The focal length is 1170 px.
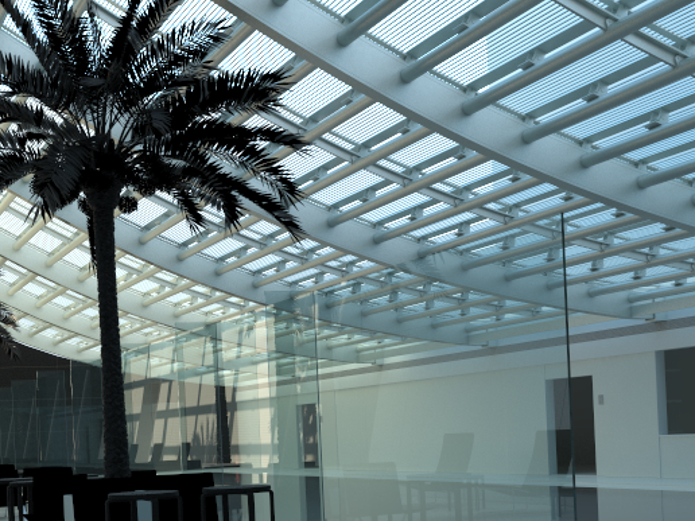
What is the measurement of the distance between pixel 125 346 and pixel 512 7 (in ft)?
22.5

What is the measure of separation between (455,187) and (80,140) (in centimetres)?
800

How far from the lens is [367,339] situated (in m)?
10.4

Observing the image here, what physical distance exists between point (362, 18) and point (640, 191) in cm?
492

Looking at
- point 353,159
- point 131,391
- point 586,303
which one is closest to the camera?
point 131,391

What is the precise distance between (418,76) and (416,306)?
20.7ft

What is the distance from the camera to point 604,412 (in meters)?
26.2

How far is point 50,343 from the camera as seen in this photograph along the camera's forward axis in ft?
142

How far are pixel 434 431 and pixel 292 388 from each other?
7.35ft

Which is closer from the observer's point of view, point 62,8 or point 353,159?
point 62,8

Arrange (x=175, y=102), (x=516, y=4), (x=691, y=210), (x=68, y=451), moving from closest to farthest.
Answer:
(x=516, y=4), (x=175, y=102), (x=691, y=210), (x=68, y=451)

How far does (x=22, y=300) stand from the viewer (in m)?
37.0

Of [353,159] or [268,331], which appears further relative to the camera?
[353,159]

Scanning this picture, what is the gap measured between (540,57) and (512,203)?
17.5 ft

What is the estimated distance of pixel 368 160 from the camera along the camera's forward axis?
18330 mm

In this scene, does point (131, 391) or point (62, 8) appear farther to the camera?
point (131, 391)

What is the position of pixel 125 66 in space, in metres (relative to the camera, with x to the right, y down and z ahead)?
(-2.67, -2.30, 14.41)

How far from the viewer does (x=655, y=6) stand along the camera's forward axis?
12692 mm

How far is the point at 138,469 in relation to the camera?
16151mm

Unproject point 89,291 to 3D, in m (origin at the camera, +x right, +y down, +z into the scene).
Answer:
(-7.03, 0.81, 31.85)

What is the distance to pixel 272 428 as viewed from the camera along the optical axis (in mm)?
11075

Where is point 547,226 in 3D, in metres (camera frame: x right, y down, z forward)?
(1.32, -0.20, 8.12)

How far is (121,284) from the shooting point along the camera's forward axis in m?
31.0
